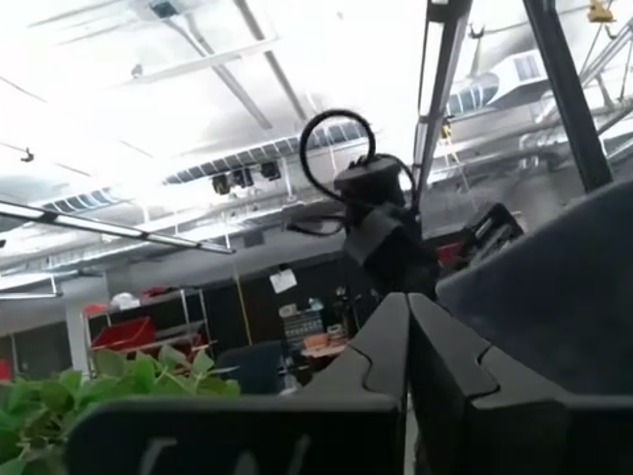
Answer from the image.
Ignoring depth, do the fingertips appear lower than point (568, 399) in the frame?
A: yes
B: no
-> B
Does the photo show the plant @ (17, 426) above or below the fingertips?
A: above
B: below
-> B
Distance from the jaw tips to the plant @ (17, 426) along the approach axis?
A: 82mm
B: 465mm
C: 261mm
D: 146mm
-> D
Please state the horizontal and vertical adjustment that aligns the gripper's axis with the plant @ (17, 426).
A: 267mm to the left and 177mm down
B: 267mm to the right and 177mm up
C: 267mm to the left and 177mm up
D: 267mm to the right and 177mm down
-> A
